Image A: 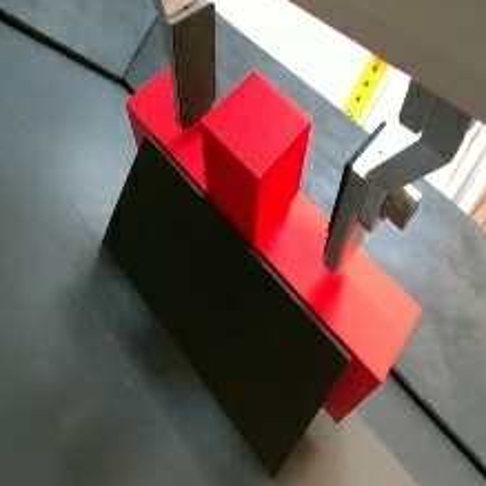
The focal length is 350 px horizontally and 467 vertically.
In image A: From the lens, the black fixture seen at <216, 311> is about 149 millimetres away.
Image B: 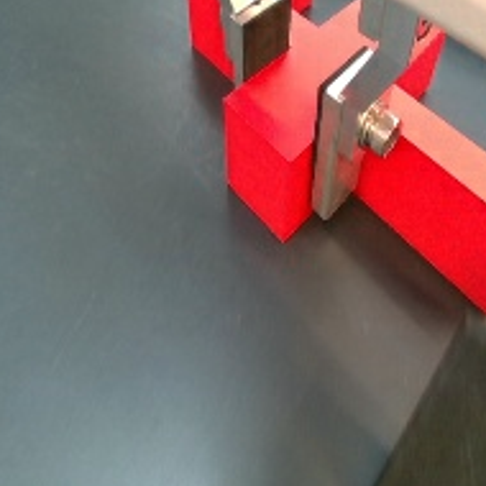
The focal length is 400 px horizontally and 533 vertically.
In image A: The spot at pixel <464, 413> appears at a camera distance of 316 millimetres.
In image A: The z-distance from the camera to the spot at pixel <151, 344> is 147 millimetres.
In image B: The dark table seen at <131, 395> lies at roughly 117 millimetres from the camera.
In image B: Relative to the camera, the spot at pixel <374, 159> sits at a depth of 145 millimetres.
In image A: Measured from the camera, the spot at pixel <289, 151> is 128 millimetres away.
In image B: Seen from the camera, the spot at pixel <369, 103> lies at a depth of 111 millimetres.
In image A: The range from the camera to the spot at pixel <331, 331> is 133 millimetres.
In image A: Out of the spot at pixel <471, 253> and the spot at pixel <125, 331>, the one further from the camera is the spot at pixel <471, 253>.
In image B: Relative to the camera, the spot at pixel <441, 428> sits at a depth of 89 millimetres.
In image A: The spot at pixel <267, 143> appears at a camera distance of 125 millimetres.
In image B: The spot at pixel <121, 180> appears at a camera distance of 154 millimetres.
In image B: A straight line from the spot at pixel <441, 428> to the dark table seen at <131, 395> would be 82 millimetres long.
